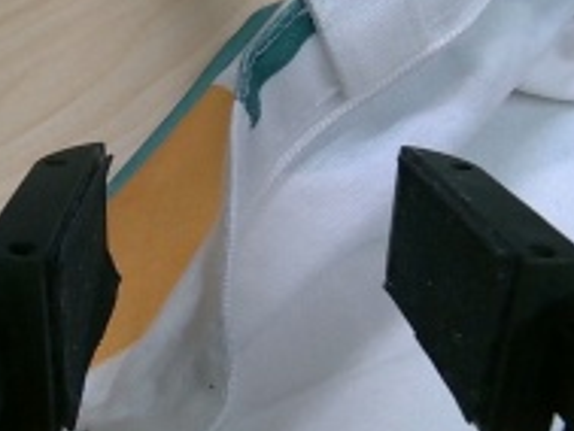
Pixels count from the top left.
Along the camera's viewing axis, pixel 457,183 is 99 mm out.
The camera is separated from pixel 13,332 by 75 mm.
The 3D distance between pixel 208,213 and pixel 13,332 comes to 143 mm.
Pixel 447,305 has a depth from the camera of 96 mm.
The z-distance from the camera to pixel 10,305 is 74 mm.
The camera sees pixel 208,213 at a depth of 218 mm.
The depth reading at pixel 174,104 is 236 mm.
